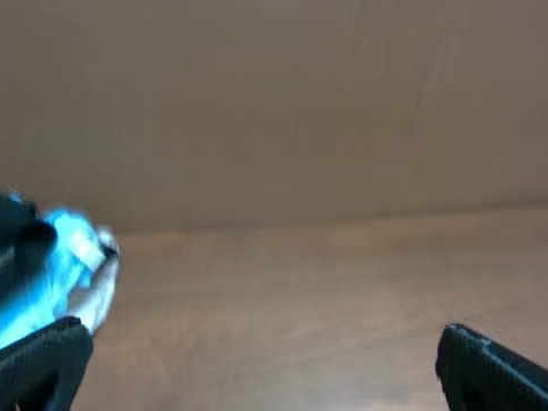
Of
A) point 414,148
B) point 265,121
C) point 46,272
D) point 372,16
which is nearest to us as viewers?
point 46,272

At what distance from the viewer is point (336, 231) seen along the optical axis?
0.713 metres

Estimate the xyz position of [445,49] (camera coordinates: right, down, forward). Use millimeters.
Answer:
(264, -240, 574)

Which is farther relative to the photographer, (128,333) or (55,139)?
(55,139)

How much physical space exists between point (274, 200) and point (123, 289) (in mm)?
299

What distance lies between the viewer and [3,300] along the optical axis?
37.6cm

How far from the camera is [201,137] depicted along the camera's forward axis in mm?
593

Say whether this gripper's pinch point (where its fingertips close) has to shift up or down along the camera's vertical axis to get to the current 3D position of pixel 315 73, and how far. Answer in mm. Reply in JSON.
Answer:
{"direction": "up", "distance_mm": 233}

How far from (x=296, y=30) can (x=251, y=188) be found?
0.889ft

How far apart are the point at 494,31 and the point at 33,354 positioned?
0.696 m

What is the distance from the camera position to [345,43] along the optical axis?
54.2 cm

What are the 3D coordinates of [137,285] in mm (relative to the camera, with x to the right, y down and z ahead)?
(-210, 124, 564)

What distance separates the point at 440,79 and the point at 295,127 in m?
0.246

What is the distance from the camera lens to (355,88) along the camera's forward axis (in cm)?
58.7

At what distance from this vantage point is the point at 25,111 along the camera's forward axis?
20.73 inches

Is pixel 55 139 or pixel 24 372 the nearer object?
pixel 24 372

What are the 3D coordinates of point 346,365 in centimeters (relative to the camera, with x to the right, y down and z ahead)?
(8.9, 19.7, 45.6)

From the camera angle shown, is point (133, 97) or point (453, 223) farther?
point (453, 223)

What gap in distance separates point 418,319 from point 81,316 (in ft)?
1.507

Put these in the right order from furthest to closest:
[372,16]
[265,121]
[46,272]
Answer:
[265,121]
[372,16]
[46,272]

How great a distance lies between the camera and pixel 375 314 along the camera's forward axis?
0.531m

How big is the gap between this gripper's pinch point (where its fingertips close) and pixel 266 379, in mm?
381

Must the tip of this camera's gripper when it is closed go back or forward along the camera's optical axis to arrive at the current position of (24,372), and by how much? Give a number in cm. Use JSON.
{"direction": "back", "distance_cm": 2.5}

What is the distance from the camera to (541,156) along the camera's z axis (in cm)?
74.1

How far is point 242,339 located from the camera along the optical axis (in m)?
0.485

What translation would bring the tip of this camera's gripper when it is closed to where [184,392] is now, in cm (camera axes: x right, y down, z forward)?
(-9.8, 17.8, 32.1)

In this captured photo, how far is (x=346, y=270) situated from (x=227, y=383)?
10.76 inches
